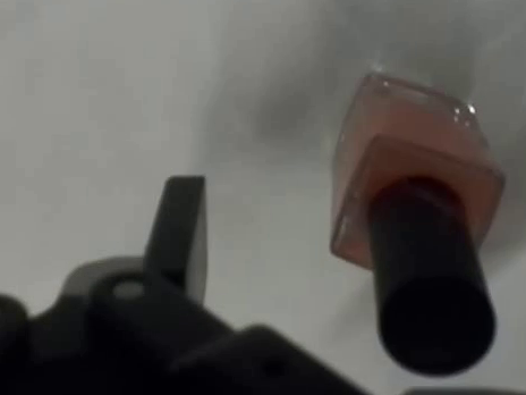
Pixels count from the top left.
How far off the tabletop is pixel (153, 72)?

0.0 inches

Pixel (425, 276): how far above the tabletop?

3.0 inches

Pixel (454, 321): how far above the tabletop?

3.1 inches

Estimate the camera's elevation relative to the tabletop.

7.4 inches

